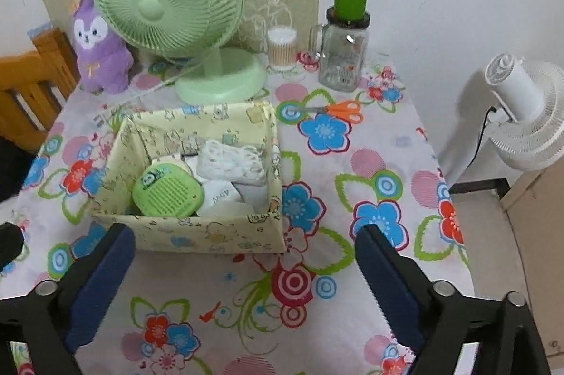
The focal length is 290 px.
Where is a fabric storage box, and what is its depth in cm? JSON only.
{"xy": [199, 235], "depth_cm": 27.7}
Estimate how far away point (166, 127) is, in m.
0.372
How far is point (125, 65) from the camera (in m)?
0.535
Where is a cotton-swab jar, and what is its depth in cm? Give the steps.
Pixel: (281, 49)
Edge pixels: (267, 48), (296, 48)
Span in the image = 296 - 267 = 29 px
True span: about 5.4 cm
Depth = focal length * true span / span in the image = 290 * 5.4 / 29 = 54.0 cm
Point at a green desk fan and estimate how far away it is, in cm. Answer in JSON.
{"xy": [170, 7], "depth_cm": 31.5}
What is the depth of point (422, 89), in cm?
65.4
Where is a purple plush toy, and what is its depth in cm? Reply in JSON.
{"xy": [99, 45], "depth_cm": 49.2}
